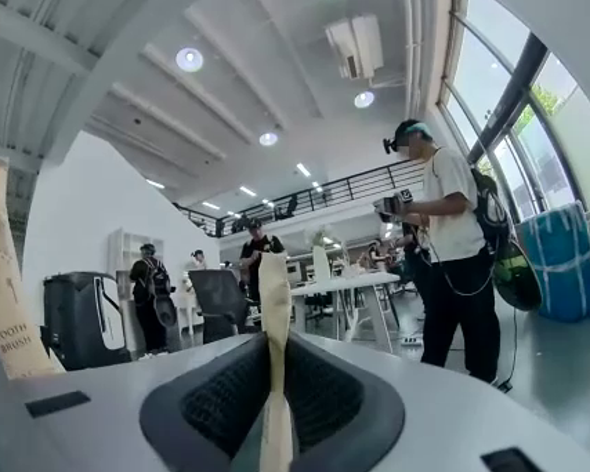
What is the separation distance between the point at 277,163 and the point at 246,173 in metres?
1.169

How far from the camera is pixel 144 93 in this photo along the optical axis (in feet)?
13.032

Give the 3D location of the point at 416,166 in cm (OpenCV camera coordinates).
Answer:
(344.3, -194.8, 531.0)

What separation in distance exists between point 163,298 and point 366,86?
22.382ft

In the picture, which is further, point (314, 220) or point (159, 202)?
point (314, 220)

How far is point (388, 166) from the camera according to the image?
546.6 cm

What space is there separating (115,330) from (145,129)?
233.02 inches

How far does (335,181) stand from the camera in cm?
595.2

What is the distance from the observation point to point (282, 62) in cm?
422.1

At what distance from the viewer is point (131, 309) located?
2.325 metres

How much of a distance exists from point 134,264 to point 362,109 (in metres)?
6.933

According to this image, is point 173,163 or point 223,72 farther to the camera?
point 173,163

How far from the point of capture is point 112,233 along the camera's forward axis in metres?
2.628

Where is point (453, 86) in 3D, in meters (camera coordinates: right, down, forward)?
(3.460, -3.181, 3.303)

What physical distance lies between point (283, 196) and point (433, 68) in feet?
17.907

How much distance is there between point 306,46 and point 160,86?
3704 millimetres

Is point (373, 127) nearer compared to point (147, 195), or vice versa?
point (147, 195)

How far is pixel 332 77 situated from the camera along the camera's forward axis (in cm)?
473.7

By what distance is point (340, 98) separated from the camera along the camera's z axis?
17.839 ft

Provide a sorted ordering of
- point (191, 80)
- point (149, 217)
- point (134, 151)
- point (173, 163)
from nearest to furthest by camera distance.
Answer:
point (149, 217)
point (191, 80)
point (134, 151)
point (173, 163)

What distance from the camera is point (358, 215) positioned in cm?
555.7

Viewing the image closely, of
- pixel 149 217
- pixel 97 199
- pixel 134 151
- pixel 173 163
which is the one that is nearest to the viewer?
pixel 97 199

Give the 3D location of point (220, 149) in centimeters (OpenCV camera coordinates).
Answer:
(-269.3, -315.6, 697.9)
